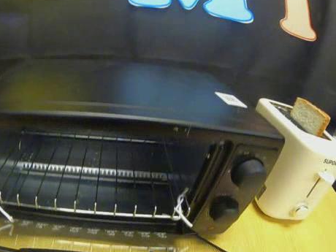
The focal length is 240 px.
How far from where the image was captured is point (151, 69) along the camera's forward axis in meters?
0.344

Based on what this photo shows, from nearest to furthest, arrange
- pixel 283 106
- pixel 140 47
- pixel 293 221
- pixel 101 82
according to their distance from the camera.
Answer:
pixel 101 82, pixel 293 221, pixel 283 106, pixel 140 47

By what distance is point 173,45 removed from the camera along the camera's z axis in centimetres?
62.0

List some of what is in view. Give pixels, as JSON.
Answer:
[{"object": "black toaster oven", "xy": [106, 136]}, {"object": "white pop-up toaster", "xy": [299, 169]}, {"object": "wire rack", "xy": [84, 176]}]

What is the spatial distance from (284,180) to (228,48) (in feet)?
1.531

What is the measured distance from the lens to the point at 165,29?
596 mm

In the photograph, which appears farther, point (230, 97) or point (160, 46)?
point (160, 46)

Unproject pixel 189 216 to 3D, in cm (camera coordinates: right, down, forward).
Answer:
(3.1, 11.9, 26.0)

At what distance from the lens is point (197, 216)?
0.251 meters

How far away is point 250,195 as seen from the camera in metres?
0.247

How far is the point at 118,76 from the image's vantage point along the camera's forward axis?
0.917ft

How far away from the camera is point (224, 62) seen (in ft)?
2.186

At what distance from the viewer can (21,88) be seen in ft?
0.673

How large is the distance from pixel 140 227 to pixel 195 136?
151 mm

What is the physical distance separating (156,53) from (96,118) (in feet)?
1.642

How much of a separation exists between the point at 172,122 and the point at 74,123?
7.8cm

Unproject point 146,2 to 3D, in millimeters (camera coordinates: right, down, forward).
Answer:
(-26, -385, 553)

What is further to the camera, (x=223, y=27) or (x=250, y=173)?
(x=223, y=27)
